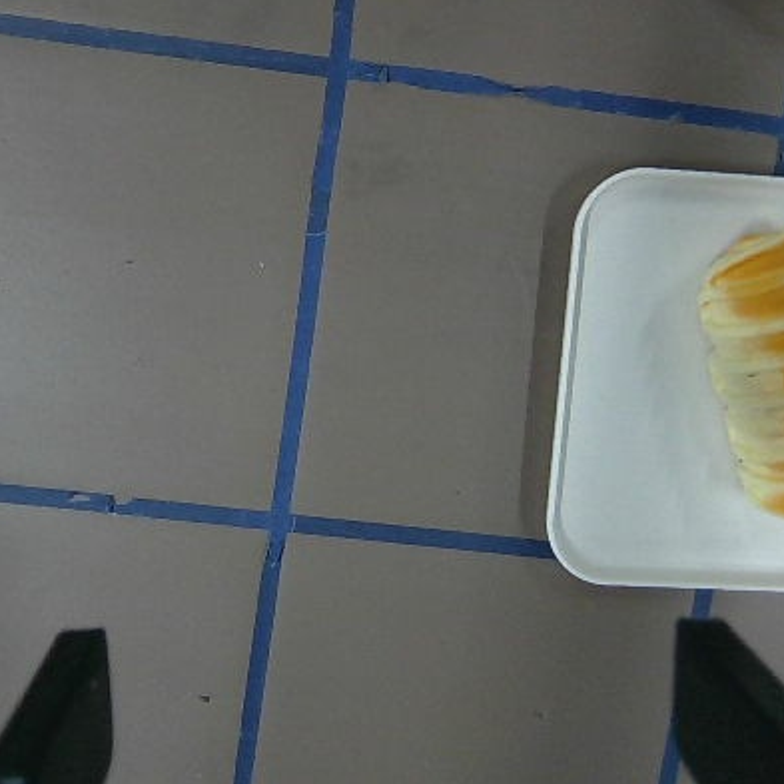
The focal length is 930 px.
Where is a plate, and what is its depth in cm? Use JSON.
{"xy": [647, 503], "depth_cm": 49.8}
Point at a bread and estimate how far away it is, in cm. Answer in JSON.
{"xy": [781, 364], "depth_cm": 45.4}
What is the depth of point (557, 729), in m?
0.514
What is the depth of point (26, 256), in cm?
47.0
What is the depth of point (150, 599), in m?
0.495
